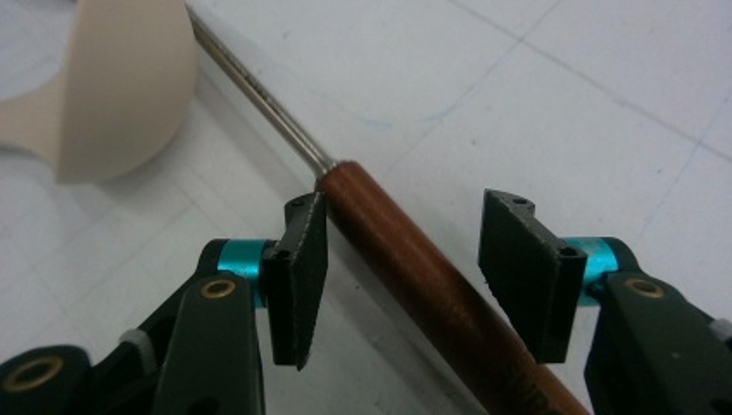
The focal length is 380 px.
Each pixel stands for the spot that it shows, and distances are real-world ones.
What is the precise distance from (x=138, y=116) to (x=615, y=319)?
11.1 cm

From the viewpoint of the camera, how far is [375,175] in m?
0.126

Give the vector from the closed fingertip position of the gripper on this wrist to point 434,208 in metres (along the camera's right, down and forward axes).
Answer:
(0.013, -0.006, 0.008)

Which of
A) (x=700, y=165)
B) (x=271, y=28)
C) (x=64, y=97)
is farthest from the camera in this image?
(x=271, y=28)

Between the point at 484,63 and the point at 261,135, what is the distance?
0.088 metres

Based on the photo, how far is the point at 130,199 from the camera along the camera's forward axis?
12.5 centimetres

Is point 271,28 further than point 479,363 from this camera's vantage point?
Yes

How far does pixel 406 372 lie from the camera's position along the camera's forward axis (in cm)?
10.2

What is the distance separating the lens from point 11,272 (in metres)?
0.116

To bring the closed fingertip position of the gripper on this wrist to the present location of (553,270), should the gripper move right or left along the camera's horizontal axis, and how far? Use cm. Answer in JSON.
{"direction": "right", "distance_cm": 2.5}

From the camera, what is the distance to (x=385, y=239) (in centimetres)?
10.2

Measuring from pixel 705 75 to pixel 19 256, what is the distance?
0.802 feet

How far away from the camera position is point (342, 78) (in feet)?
0.469

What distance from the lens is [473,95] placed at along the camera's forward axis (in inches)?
5.42

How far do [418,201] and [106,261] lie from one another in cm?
10.0

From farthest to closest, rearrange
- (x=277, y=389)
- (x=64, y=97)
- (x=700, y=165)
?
(x=700, y=165), (x=277, y=389), (x=64, y=97)

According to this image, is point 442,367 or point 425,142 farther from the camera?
point 425,142

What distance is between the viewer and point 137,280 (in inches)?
4.48

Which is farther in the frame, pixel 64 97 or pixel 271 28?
pixel 271 28

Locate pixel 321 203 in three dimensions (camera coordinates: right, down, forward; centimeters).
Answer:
(-1.1, -0.1, 9.2)

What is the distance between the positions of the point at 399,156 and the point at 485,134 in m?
0.032

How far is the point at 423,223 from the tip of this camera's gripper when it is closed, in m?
0.011

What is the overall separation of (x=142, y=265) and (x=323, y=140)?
0.070 metres

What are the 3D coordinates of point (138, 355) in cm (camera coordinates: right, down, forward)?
(-3.7, 2.4, 6.1)

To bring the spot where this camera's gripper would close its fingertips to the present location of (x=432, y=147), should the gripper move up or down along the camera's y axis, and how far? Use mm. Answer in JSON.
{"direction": "up", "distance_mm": 27}

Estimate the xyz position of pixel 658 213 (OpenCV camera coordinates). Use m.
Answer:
(0.092, 0.002, 0.117)

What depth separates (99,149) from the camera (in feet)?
0.297
